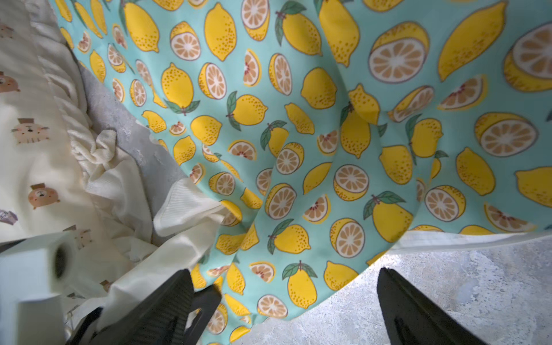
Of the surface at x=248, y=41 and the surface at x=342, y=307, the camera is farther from the surface at x=342, y=307.
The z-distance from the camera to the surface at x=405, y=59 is 8 cm.
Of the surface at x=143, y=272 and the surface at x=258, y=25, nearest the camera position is the surface at x=258, y=25.
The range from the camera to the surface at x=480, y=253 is 13 cm.
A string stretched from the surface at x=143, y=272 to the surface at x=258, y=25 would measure 20 cm.
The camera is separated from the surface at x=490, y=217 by 11 cm.
